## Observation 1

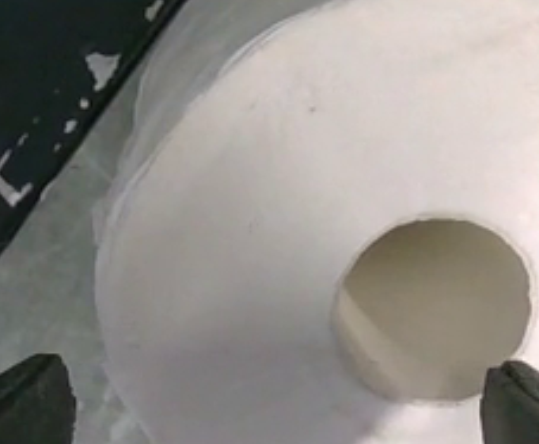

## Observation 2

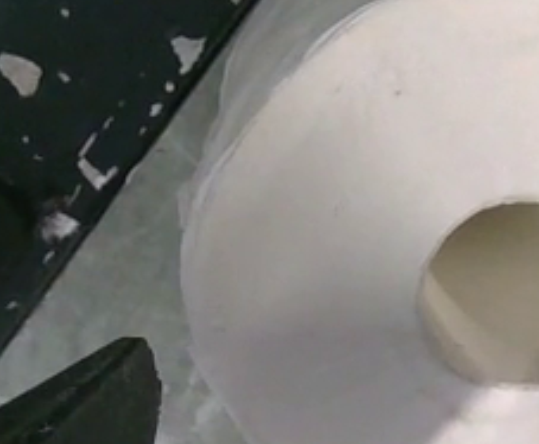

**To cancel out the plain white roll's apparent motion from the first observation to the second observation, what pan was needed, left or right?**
right

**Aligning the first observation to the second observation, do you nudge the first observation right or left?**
right

